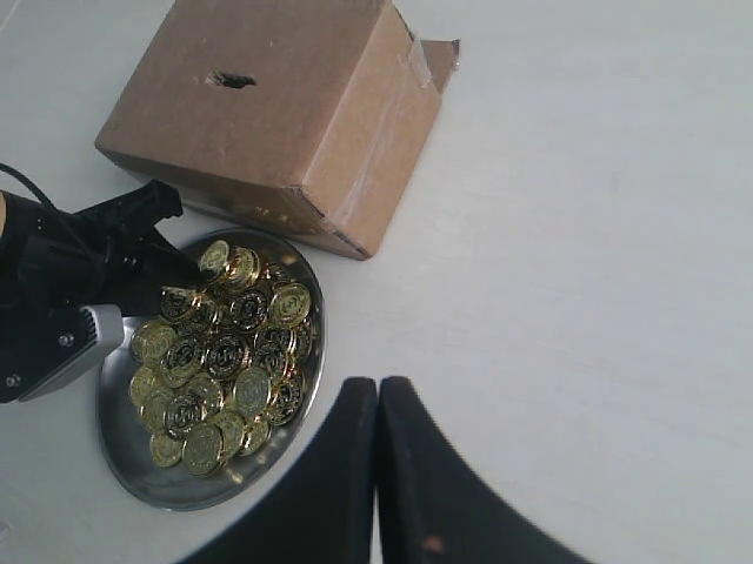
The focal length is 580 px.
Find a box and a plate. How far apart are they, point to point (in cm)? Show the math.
Box: at (286, 112), depth ≈ 35.2 cm
Plate: at (168, 488), depth ≈ 40.6 cm
Offset across the image ≈ 26.4 cm
Depth offset = 40.6 - 35.2 = 5.4 cm
Total distance = √(offset across the image² + depth offset²) = √(26.4² + 5.4²) = 26.9 cm
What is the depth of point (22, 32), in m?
0.799
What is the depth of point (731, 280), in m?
0.317
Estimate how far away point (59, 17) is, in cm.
77.1
